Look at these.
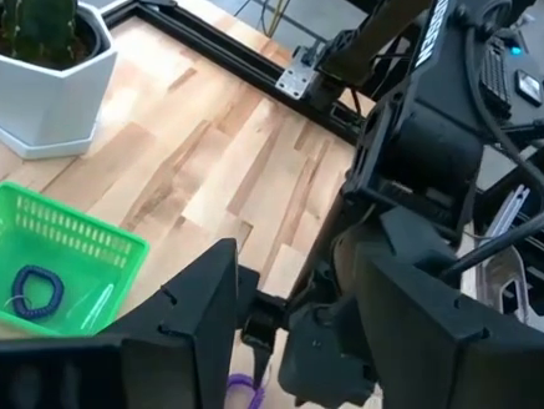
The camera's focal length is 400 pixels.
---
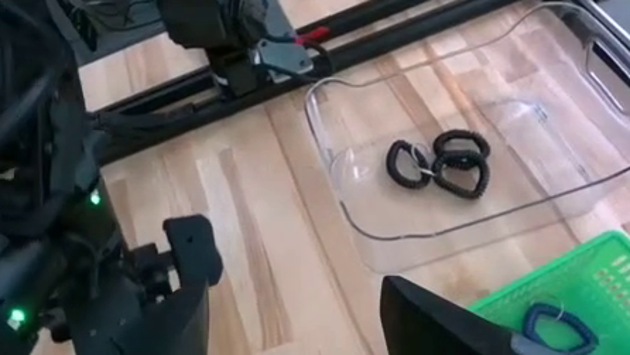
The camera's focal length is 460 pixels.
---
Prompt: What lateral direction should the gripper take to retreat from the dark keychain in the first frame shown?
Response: right

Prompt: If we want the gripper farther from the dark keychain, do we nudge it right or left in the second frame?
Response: left

